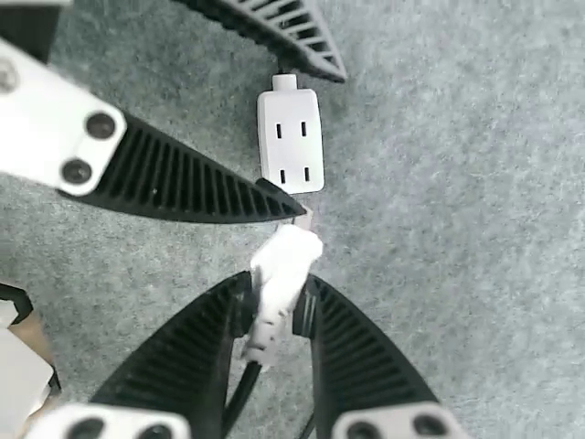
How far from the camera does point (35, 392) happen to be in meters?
0.207

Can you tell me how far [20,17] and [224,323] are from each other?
7.4 cm

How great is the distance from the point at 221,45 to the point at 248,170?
62 mm

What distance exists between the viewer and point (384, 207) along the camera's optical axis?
0.239m

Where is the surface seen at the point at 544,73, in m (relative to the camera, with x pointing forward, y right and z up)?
(0.225, 0.132, 0.080)

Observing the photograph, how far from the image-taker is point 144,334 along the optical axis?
0.809 feet

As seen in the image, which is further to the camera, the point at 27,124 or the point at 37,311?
the point at 37,311

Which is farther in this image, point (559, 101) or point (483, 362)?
point (483, 362)

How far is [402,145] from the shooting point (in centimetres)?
22.8

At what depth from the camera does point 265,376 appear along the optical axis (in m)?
0.272

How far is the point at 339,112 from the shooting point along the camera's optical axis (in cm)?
21.6

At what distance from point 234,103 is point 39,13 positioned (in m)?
0.139

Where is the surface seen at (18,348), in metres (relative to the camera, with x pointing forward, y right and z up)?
(0.205, -0.141, -0.064)

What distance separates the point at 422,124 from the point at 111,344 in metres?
0.218

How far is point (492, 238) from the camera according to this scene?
0.258 meters

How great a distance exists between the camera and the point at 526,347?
29.7cm

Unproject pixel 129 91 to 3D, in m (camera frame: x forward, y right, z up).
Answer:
(0.197, -0.082, 0.062)

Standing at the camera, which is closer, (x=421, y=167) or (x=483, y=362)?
(x=421, y=167)

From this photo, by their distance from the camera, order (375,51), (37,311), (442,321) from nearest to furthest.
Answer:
(375,51)
(37,311)
(442,321)

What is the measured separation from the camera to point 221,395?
0.288 ft

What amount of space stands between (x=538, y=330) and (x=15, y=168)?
0.322 m

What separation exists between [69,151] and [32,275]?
7.13 inches

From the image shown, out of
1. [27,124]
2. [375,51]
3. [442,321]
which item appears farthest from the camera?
[442,321]
